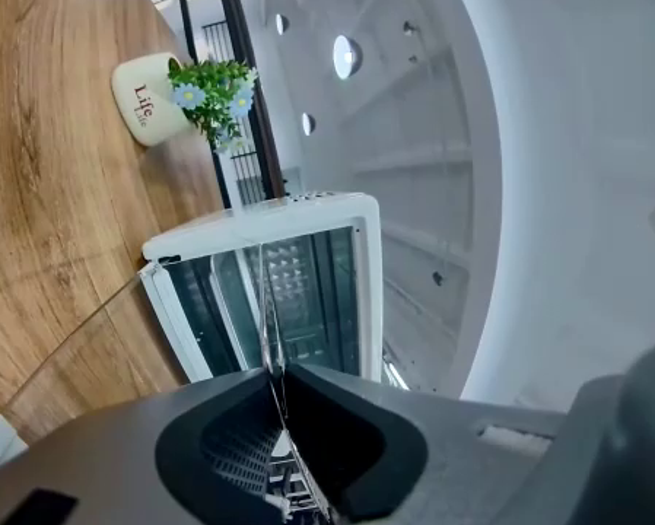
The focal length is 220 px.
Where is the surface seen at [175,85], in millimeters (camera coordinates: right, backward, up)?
(-162, -169, 205)

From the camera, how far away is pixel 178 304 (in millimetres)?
222

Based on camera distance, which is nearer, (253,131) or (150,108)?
(150,108)

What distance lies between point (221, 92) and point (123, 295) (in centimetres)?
25.8

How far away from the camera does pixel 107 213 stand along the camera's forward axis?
151 mm

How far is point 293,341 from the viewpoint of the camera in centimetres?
53.2

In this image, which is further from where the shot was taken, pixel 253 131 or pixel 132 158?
pixel 253 131

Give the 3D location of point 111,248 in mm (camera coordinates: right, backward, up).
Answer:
(-211, -154, 13)

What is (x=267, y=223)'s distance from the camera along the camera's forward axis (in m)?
0.209

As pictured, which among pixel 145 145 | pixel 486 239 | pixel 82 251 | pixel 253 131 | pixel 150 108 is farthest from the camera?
pixel 486 239

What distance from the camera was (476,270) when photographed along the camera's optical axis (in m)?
1.549

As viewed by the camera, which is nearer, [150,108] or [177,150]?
[150,108]

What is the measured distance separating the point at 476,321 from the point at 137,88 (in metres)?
2.125

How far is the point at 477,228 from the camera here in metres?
1.462

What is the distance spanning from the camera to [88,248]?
123 mm

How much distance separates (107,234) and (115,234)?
0.013 m

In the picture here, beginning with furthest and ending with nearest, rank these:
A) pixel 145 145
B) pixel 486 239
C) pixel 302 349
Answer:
pixel 486 239
pixel 302 349
pixel 145 145

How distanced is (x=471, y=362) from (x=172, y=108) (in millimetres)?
2303

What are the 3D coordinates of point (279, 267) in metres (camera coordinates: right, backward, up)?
(-0.107, -0.483, -0.012)

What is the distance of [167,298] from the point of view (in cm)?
20.1

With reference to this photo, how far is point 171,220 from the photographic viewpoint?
296 mm

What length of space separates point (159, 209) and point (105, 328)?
20.2 centimetres

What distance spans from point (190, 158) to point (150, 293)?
398mm
